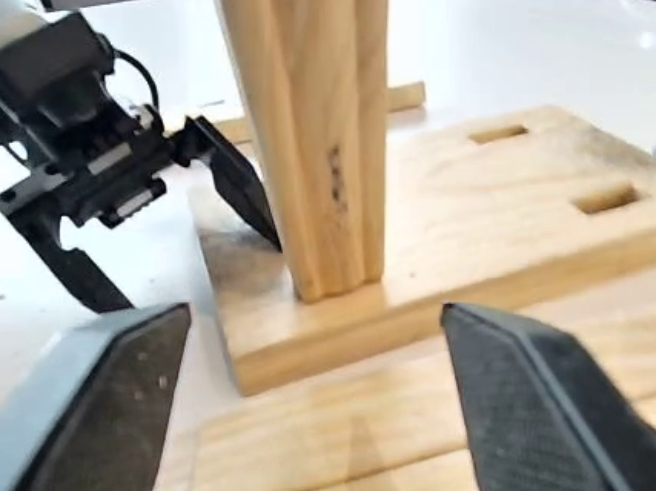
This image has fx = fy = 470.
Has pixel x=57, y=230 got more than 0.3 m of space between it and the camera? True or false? False.
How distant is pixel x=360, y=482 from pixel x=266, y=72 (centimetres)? It's about 12.6 cm.
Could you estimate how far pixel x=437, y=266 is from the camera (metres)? Roughly 0.201 m from the viewpoint.
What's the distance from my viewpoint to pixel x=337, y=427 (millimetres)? It's roughly 154 mm from the lens.
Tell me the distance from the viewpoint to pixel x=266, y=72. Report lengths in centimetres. Roughly 14.4 cm from the viewpoint.
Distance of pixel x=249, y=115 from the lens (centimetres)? Approximately 15.5 cm.
